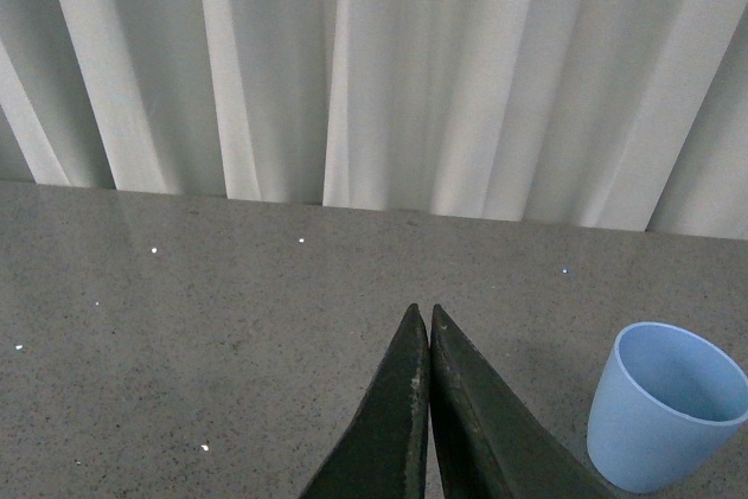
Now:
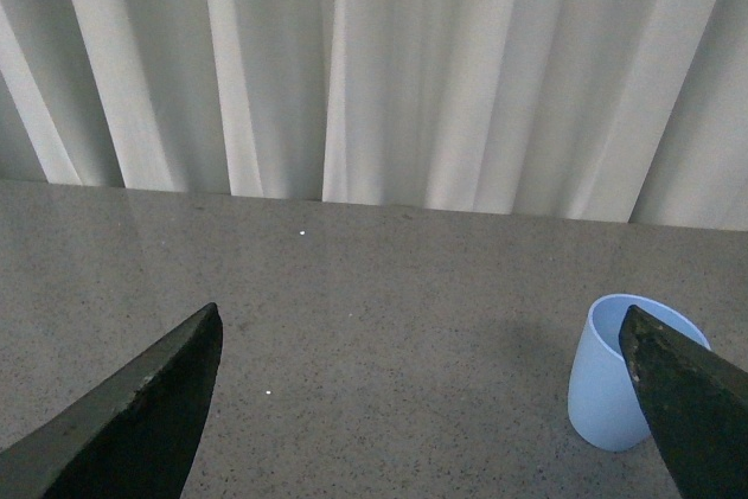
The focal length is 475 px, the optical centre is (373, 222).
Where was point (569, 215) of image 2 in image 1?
[583, 222]
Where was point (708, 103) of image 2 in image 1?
[735, 107]
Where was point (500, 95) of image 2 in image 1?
[513, 96]
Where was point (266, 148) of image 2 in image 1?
[263, 150]
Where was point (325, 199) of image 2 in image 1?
[326, 204]
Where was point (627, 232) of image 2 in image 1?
[645, 242]
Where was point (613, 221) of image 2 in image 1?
[629, 229]
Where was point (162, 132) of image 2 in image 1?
[154, 132]
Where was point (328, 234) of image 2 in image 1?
[329, 241]
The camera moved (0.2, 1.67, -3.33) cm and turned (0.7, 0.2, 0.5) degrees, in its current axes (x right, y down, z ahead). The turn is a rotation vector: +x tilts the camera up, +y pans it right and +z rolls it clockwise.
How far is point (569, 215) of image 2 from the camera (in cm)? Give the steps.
Match in image 1: (583, 222)
Lens distortion: small
With the camera's turn undone = (583, 222) rotated by (-0.7, -0.2, -0.5) degrees = (581, 226)
Parallax in x = 581 - 569 = 12 px
Pixels from centre = 581 - 373 = 208 px
Depth = (focal length · move right - pixels from centre · move ahead) / parallax = (475 · 0.2 - 208 · (-3.33)) / 12 = (95 - (-692.64)) / 12 = 787.64 / 12 = 65.6 cm
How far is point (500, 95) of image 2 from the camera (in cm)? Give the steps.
Match in image 1: (513, 96)
Lens distortion: small
With the camera's turn undone = (513, 96) rotated by (-0.7, -0.2, -0.5) degrees = (510, 101)
Parallax in x = 510 - 500 = 10 px
Pixels from centre = 510 - 373 = 137 px
Depth = (focal length · move right - pixels from centre · move ahead) / parallax = (475 · 0.2 - 137 · (-3.33)) / 10 = (95 - (-456.21)) / 10 = 551.21 / 10 = 55.1 cm
